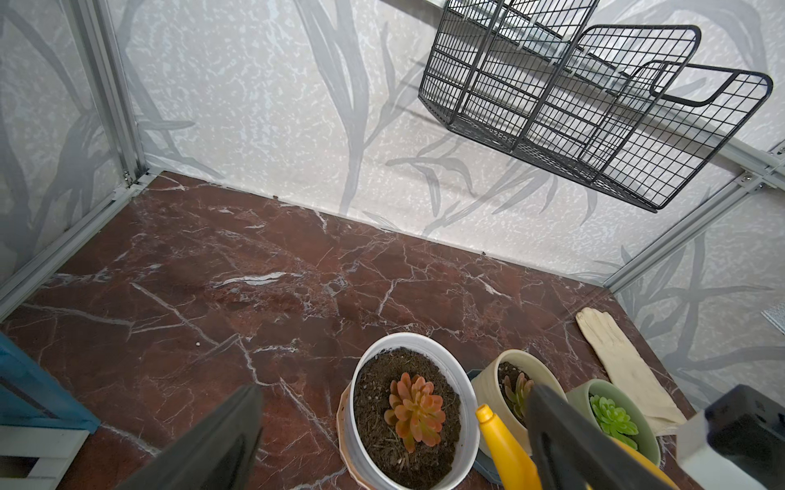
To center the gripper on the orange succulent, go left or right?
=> Right.
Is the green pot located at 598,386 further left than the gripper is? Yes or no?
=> No.
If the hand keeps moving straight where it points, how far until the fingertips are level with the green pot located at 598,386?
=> 0.202 m.
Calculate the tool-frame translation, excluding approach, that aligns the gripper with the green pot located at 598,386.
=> 0.297 m to the right; 0.261 m down.
